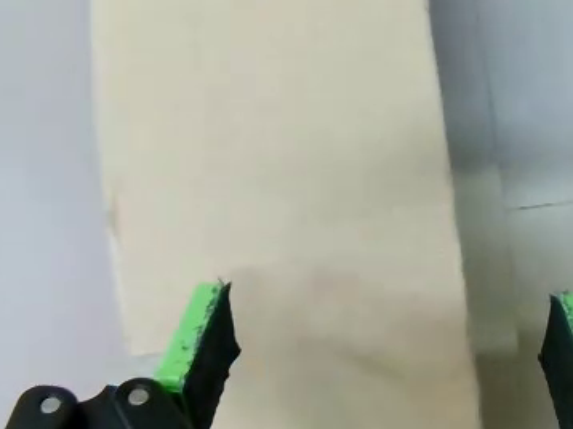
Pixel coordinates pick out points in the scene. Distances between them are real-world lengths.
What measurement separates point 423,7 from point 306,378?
0.365 feet

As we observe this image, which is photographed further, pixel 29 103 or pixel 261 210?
pixel 29 103

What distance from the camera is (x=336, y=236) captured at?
0.16 metres

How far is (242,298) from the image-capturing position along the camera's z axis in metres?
0.18

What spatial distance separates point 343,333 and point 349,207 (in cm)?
3.6

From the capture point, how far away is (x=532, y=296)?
0.24 meters

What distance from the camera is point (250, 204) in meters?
0.17

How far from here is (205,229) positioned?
181 millimetres

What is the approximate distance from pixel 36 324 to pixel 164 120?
0.25 meters

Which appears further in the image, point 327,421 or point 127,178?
point 127,178

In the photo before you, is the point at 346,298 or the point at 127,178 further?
the point at 127,178

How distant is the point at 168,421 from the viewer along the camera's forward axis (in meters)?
0.10

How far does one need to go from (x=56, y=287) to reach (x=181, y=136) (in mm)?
224

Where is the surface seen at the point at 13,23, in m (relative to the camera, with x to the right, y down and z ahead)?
(-0.197, -0.129, 0.367)

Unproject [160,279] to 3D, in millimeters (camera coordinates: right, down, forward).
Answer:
(-42, 22, 192)

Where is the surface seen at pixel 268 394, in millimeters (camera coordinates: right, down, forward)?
(-7, 56, 176)

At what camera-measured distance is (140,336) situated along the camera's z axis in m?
0.20

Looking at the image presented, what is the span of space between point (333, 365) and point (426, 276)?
0.04 meters

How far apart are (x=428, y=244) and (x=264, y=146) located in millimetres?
55

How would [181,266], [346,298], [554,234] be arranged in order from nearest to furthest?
[346,298]
[181,266]
[554,234]

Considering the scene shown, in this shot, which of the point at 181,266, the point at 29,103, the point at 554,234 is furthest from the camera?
the point at 29,103

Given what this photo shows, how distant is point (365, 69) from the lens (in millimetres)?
153

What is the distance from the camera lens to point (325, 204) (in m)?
0.16
